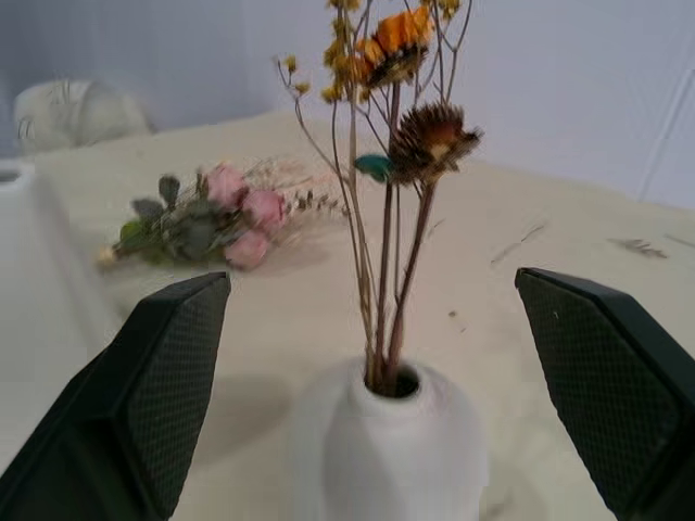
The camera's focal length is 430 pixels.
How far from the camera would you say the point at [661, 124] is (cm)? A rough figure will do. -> roughly 55cm
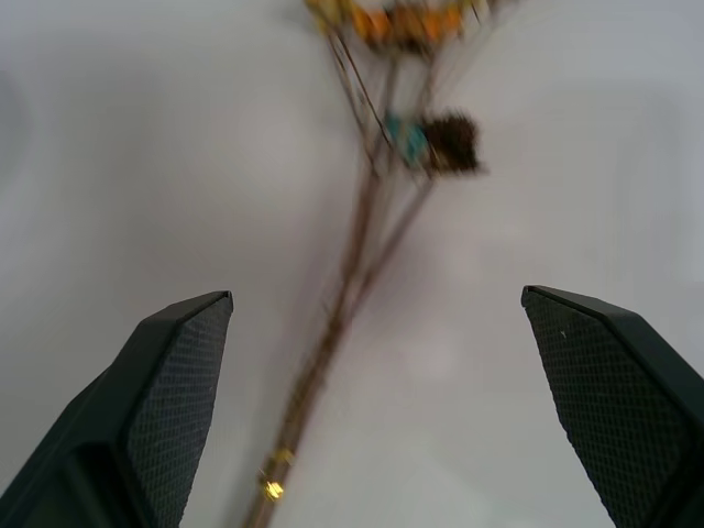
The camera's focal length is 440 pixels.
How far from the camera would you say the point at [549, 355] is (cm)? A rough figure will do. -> roughly 9cm
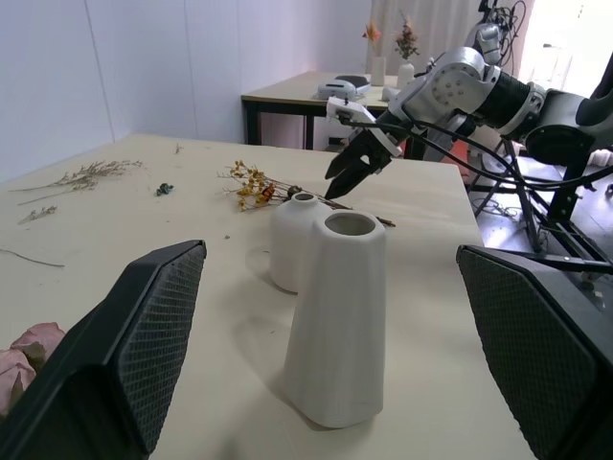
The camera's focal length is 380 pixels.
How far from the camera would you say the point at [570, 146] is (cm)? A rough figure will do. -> roughly 39cm
